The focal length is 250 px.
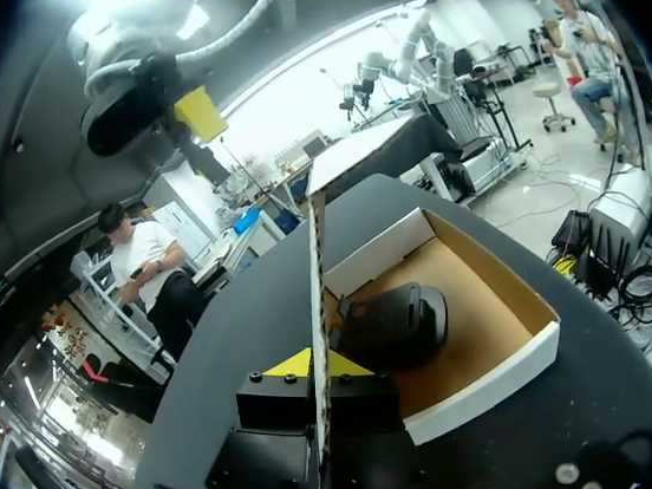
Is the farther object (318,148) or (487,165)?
(318,148)

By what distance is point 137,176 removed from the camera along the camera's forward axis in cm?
347.6

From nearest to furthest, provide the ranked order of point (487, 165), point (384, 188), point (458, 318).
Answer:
point (458, 318)
point (384, 188)
point (487, 165)

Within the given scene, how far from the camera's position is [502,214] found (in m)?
1.23

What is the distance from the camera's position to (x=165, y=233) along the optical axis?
1.38 metres

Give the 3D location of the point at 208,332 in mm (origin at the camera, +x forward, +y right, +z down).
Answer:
(550, -296, 219)

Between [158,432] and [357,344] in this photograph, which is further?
[158,432]

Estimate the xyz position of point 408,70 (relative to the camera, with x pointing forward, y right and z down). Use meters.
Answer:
(1.018, 0.432, -0.920)

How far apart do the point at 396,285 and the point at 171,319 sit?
4.642 ft

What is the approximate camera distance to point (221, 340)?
45.6cm

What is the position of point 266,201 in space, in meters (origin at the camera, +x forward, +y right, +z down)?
(4.211, -1.029, -0.760)

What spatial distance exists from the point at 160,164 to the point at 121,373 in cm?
400.1

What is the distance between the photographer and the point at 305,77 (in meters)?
3.61

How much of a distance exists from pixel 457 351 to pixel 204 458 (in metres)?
0.31

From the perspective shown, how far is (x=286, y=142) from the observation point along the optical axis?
4.18 m

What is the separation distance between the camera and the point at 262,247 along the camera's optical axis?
3.54 metres

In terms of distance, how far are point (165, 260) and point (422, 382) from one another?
1.54 metres

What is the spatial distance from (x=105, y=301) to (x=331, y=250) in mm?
3086

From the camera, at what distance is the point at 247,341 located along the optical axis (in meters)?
0.38

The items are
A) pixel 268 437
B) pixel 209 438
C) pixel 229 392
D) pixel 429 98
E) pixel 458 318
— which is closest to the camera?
pixel 268 437

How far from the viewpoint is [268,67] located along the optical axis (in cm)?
338.9

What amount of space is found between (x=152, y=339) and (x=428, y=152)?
3.29 meters

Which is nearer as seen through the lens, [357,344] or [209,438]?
[357,344]
